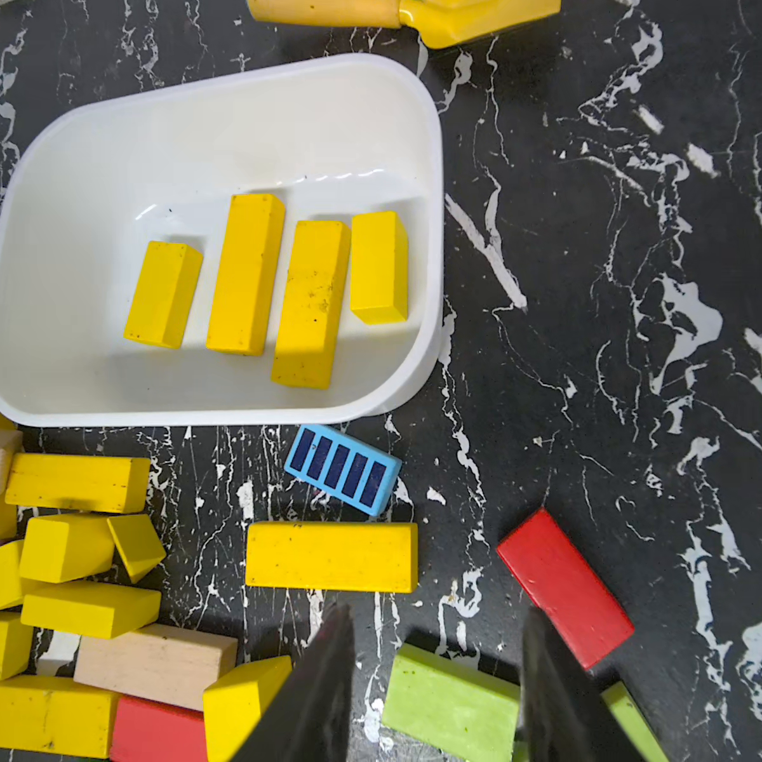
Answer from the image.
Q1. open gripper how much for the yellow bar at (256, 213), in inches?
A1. 1.3 inches.

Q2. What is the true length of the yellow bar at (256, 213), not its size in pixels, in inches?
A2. 3.6 inches.

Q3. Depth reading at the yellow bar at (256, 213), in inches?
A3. 10.0 inches.

